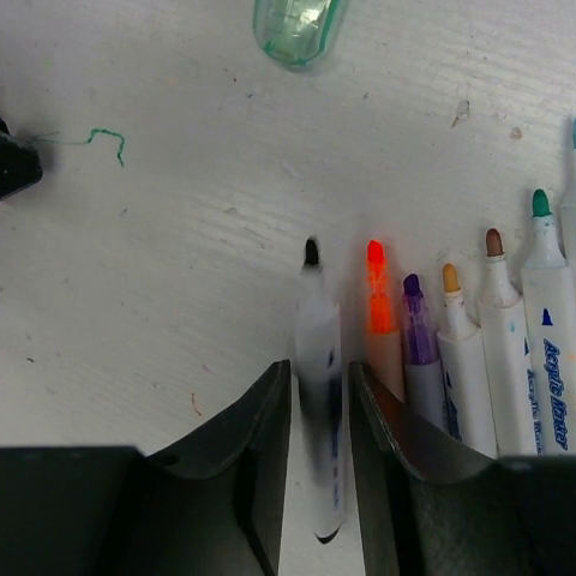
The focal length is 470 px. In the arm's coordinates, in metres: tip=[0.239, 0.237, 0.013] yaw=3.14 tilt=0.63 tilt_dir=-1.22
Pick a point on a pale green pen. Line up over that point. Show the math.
Pale green pen: at (293, 29)
Where the gripper would land: (318, 352)
Error right in the picture ≈ -0.007 m
Error up in the picture ≈ 0.093 m
Picture right, in the arm's axes = (cos(yaw), sin(yaw)) = (cos(3.14), sin(3.14)) = (-1.000, 0.002)
Picture up, in the arm's axes = (-sin(yaw), cos(yaw)) = (-0.002, -1.000)
Move = error right * picture right + error up * picture up = -0.007 * (-1.000, 0.002) + 0.093 * (-0.002, -1.000) = (0.007, -0.093) m
Goal = tip + move = (0.239, 0.237) + (0.007, -0.093) = (0.246, 0.144) m
Length of the move = sqrt(0.007^2 + (-0.093)^2) = 0.093 m
Lined up to begin with (within 0.02 m)? 0.093 >= 0.02, so no
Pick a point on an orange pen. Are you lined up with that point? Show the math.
Orange pen: at (383, 335)
Where the gripper would land: (318, 352)
Error right in the picture ≈ 0.020 m
Error up in the picture ≈ 0.009 m
Picture right, in the arm's axes = (cos(yaw), sin(yaw)) = (cos(3.14), sin(3.14)) = (-1.000, 0.002)
Picture up, in the arm's axes = (-sin(yaw), cos(yaw)) = (-0.002, -1.000)
Move = error right * picture right + error up * picture up = 0.020 * (-1.000, 0.002) + 0.009 * (-0.002, -1.000) = (-0.020, -0.009) m
Goal = tip + move = (0.239, 0.237) + (-0.020, -0.009) = (0.219, 0.228) m
Length of the move = sqrt((-0.020)^2 + (-0.009)^2) = 0.022 m
Lined up (within 0.02 m)? 0.022 >= 0.02, so no
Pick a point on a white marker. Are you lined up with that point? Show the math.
White marker: at (546, 275)
Where the gripper would land: (318, 352)
Error right in the picture ≈ 0.062 m
Error up in the picture ≈ 0.030 m
Picture right, in the arm's axes = (cos(yaw), sin(yaw)) = (cos(3.14), sin(3.14)) = (-1.000, 0.002)
Picture up, in the arm's axes = (-sin(yaw), cos(yaw)) = (-0.002, -1.000)
Move = error right * picture right + error up * picture up = 0.062 * (-1.000, 0.002) + 0.030 * (-0.002, -1.000) = (-0.062, -0.030) m
Goal = tip + move = (0.239, 0.237) + (-0.062, -0.030) = (0.177, 0.207) m
Length of the move = sqrt((-0.062)^2 + (-0.030)^2) = 0.069 m
Lined up (within 0.02 m)? 0.069 >= 0.02, so no
